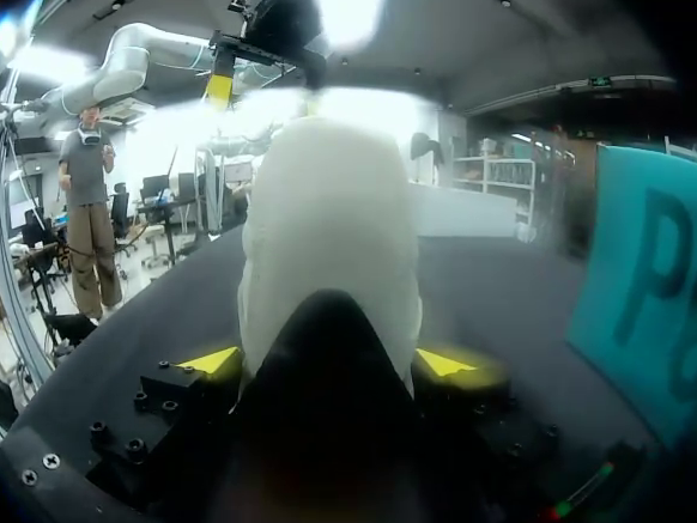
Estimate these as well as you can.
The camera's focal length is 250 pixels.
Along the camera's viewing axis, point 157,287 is 218 mm out.
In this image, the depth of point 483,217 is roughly 507 mm.
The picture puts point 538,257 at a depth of 374 mm.
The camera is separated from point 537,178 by 2483 mm.
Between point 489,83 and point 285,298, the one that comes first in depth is point 285,298.
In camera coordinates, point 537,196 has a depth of 2583 mm.
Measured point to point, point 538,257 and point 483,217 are 169 mm apart.
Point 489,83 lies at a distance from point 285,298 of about 4601 mm.
